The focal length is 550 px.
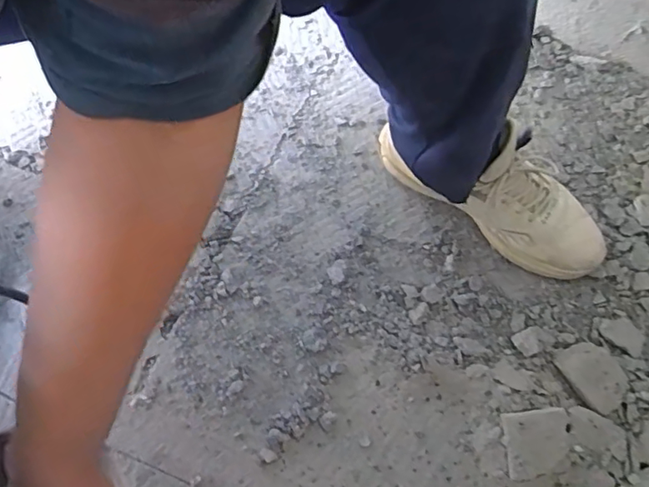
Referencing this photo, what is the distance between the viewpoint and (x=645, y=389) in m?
0.576

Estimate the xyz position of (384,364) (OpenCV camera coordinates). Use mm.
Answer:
(66, 132, 598)

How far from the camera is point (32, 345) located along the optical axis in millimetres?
315

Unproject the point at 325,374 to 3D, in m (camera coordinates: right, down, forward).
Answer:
(0.001, 0.143, 0.596)

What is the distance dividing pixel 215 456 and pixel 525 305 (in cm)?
37.8

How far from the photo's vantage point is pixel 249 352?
1.979ft

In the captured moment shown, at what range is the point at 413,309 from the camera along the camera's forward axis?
61.7cm

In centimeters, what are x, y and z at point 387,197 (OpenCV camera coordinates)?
(7.7, -5.7, 67.0)

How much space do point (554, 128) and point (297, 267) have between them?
381mm

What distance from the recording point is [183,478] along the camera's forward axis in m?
0.558

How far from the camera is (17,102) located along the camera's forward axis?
70.3 centimetres

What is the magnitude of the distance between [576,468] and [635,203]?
0.318 meters

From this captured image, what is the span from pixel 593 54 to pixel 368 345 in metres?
0.501

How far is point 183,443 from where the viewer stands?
1.867 ft

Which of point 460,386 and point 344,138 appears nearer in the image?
point 460,386

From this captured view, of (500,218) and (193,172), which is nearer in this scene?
(193,172)

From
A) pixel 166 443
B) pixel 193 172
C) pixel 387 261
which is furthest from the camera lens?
pixel 387 261

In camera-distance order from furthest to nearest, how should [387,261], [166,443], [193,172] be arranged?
[387,261] > [166,443] > [193,172]

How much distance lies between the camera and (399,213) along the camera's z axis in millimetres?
666

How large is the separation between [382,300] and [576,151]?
32.3cm

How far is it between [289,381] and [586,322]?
1.111 ft

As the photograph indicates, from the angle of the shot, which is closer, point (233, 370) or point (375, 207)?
point (233, 370)

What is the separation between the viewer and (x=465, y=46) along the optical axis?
1.099 ft
